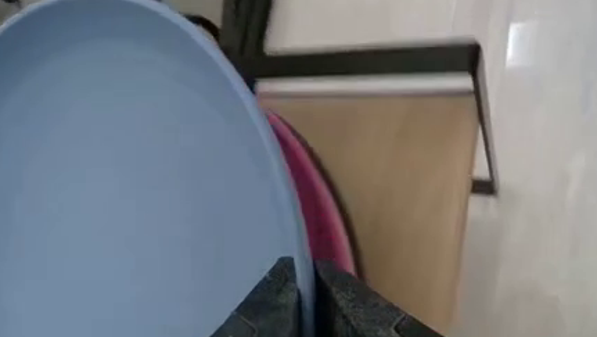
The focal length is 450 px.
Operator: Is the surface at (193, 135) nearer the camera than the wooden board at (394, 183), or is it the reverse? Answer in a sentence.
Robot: Of the surface at (193, 135) and the wooden board at (394, 183), nearest the camera position is the surface at (193, 135).
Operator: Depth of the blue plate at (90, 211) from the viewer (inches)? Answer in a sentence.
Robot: Along the camera's viewing axis, the blue plate at (90, 211) is 6.1in out.
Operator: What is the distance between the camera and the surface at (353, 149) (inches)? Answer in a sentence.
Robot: The range from the camera to the surface at (353, 149) is 6.9in.
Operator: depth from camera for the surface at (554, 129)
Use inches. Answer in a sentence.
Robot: The surface at (554, 129) is at a depth of 11.4in.
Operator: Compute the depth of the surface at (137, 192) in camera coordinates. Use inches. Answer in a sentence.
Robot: The photo places the surface at (137, 192) at a depth of 5.7in.
